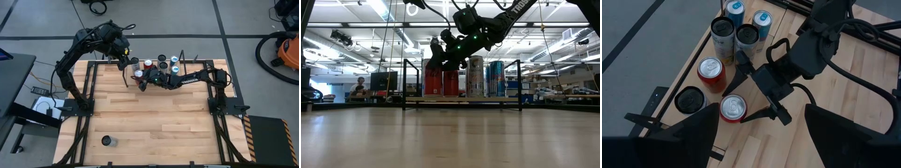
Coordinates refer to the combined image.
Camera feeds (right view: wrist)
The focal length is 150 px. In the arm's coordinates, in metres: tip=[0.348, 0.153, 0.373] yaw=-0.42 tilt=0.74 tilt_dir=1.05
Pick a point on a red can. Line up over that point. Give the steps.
Red can: at (732, 108)
Spot straight below the gripper: (744, 138)
Offset right in the picture ≈ -0.033 m
Offset up in the picture ≈ 0.053 m
Picture right, in the arm's axes = (cos(yaw), sin(yaw)) = (cos(-0.42), sin(-0.42)) = (0.913, -0.408)
Picture up, in the arm's axes = (-sin(yaw), cos(yaw)) = (0.408, 0.913)
Move = offset right × picture right + offset up × picture up = -0.033 × (0.913, -0.408) + 0.053 × (0.408, 0.913) = (-0.009, 0.062) m
Target = tip + move = (0.348, 0.153) + (-0.009, 0.062) = (0.339, 0.215) m
Distance to move = √((-0.009)² + 0.062²) = 0.063 m
Lined up already (within 0.02 m)? 0.063 ≥ 0.02, so no
